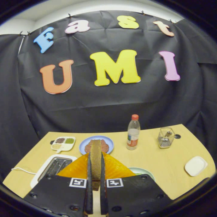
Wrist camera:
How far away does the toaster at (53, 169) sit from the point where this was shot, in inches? 8.6 inches
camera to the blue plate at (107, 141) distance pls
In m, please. 0.571 meters
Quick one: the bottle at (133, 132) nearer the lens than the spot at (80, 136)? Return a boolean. true
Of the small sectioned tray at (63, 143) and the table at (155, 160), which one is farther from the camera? the small sectioned tray
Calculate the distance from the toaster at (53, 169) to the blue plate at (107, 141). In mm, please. 393 millimeters
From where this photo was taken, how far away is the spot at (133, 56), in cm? 63.7 centimeters
